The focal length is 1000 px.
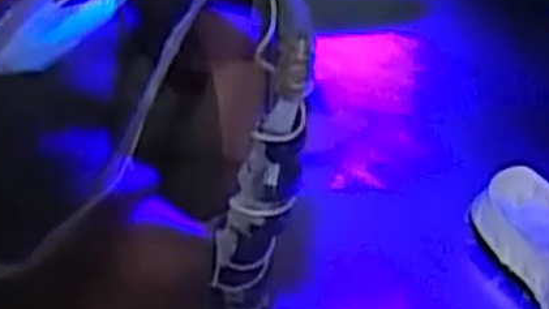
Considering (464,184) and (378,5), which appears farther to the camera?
(378,5)

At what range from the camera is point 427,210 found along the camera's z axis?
1.927ft

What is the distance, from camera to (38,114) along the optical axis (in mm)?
724

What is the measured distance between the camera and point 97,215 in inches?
25.89

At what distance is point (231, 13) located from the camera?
0.88 meters

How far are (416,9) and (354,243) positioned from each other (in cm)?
26.8

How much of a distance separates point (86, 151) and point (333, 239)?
20.6 centimetres

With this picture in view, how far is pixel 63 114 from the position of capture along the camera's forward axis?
72.8 cm

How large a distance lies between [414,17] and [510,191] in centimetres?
25.9

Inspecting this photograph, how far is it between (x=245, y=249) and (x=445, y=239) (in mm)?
195

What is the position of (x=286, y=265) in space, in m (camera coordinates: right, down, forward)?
(0.007, 0.066, 0.598)

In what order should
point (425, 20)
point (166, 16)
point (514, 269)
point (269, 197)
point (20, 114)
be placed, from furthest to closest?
point (166, 16) → point (425, 20) → point (20, 114) → point (514, 269) → point (269, 197)

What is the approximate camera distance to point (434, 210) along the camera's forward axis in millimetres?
586

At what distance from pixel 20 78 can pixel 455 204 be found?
323 mm

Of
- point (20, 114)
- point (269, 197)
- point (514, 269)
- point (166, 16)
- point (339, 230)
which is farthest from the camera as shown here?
point (166, 16)

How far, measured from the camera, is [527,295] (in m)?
0.54

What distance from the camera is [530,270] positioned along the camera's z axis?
534 millimetres

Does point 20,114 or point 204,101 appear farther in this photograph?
point 204,101

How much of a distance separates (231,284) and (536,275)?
0.589ft

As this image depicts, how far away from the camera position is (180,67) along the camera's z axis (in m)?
0.88

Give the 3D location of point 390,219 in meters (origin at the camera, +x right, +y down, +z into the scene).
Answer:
(0.069, 0.039, 0.594)

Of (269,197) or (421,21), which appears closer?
(269,197)

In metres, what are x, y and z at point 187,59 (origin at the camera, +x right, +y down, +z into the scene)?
(-0.076, -0.083, 0.878)
